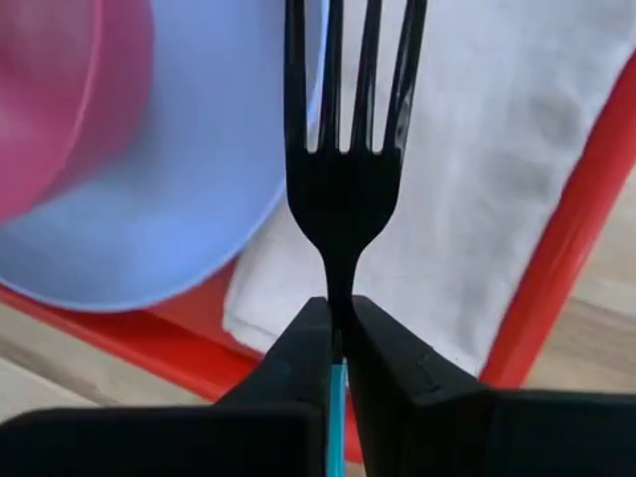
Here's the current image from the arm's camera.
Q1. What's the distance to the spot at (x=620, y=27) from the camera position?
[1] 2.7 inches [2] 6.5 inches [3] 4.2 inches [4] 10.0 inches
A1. [2]

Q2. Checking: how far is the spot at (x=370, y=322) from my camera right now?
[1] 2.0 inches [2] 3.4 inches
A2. [2]

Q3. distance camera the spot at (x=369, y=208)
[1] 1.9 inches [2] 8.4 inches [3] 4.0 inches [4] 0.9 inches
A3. [3]

